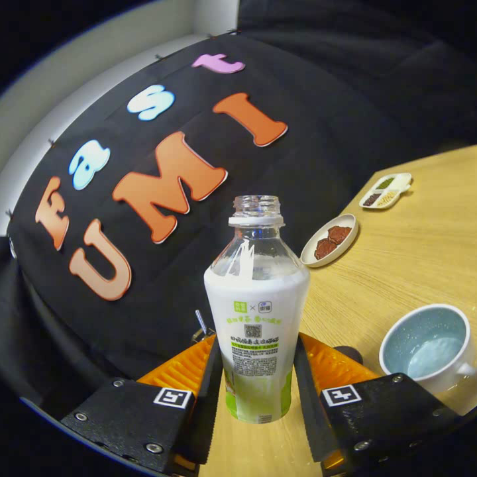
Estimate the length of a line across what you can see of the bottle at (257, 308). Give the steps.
Physical span ≈ 5.0 cm
Edges: (212, 317), (305, 299)
Apparent span = √((305 − 212)² + (317 − 299)²) = 95 px
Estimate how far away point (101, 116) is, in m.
0.598
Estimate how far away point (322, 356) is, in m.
0.106
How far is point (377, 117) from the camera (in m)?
0.690
